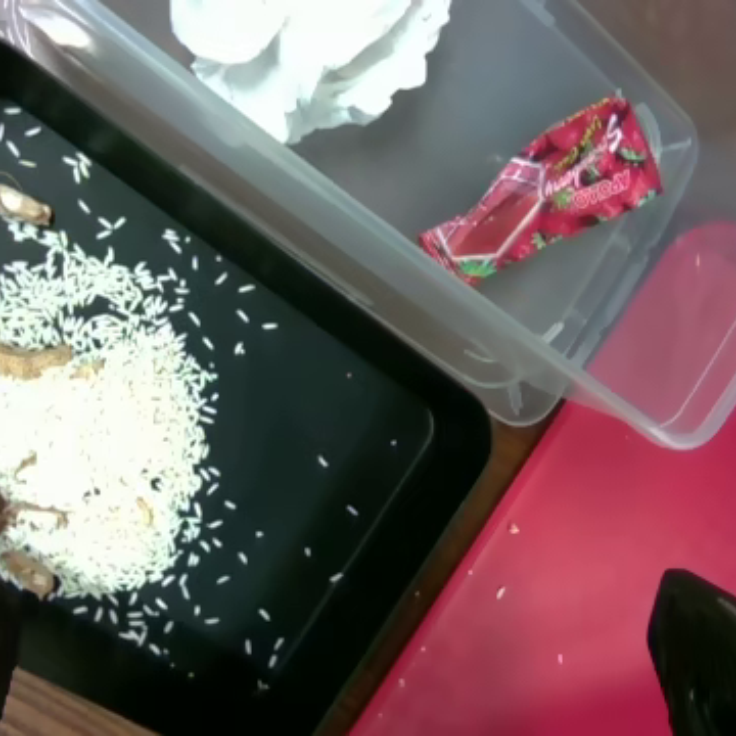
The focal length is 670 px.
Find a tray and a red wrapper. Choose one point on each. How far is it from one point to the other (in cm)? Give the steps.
Tray: at (348, 432), depth ≈ 31.5 cm
Red wrapper: at (581, 176), depth ≈ 31.9 cm
Offset across the image ≈ 16.7 cm
Depth offset = 31.9 − 31.5 = 0.4 cm
Total distance = √(offset across the image² + depth offset²) = √(16.7² + 0.4²) = 16.7 cm
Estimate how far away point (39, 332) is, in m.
0.273
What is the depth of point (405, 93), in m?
0.310
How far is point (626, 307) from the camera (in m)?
0.333
